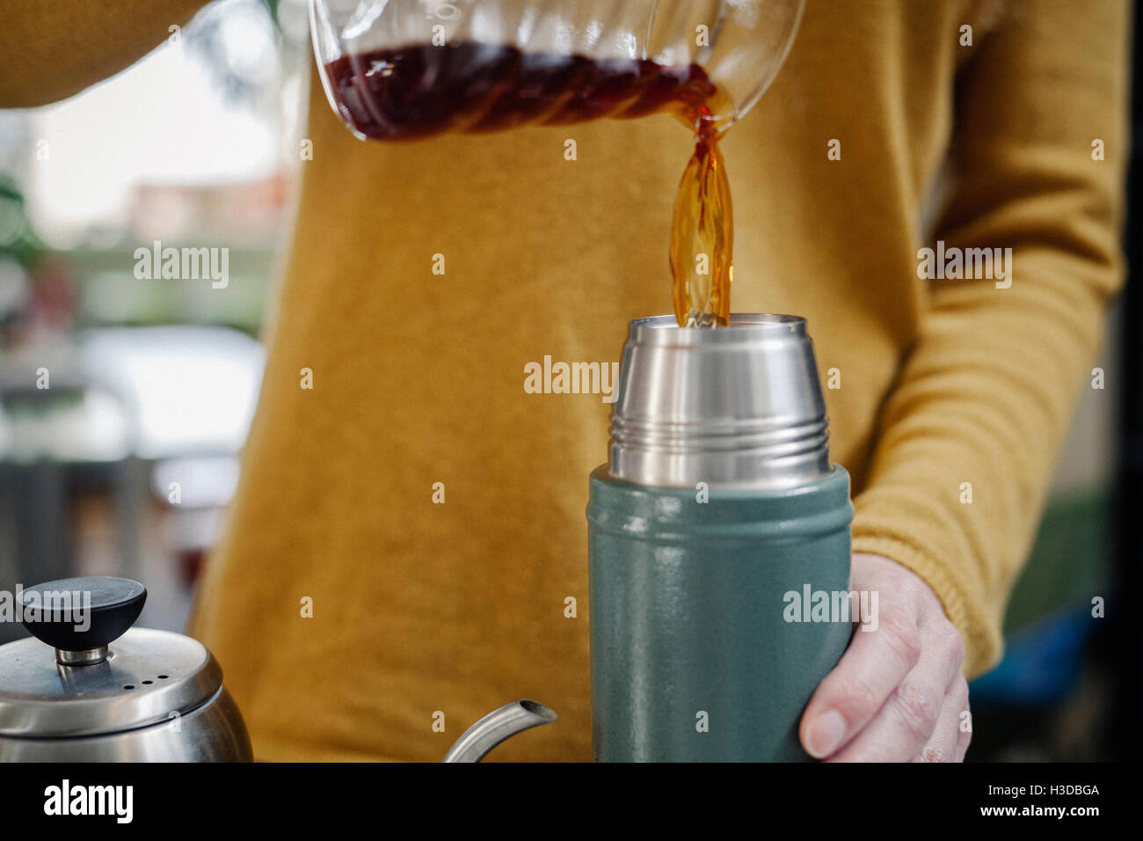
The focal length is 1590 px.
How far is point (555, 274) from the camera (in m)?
0.799
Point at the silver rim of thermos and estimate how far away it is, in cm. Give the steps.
Pixel: (719, 405)
Edges: (614, 407), (824, 403)
Size in the image = √((824 - 614)² + (407 - 403)²) = 210 px
True size ≈ 7.2 cm
Distance from the camera = focal length · true size / size in the image = 1590 · 7.2 / 210 = 54.5 cm
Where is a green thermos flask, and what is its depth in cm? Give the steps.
Pixel: (715, 544)
Edges: (701, 757), (735, 315)
Size in the image = √((735 - 701)² + (757 - 315)²) = 443 px
True size ≈ 15.4 cm
Distance from the camera = focal length · true size / size in the image = 1590 · 15.4 / 443 = 55.3 cm
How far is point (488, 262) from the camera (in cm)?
80.4
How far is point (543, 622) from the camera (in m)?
0.800
